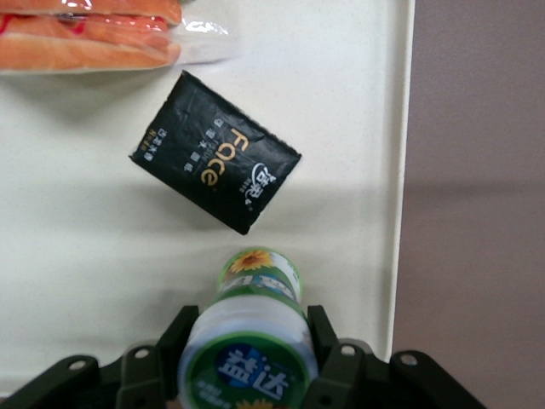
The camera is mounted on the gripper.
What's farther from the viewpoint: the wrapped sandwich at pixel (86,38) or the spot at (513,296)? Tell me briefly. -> That's the spot at (513,296).
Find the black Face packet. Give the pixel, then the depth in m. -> (215,164), 0.166 metres
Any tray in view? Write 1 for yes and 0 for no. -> 1
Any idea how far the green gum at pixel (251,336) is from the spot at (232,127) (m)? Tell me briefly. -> Somewhere around 0.099 metres.
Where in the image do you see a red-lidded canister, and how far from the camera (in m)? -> I don't see the red-lidded canister anywhere in the frame.
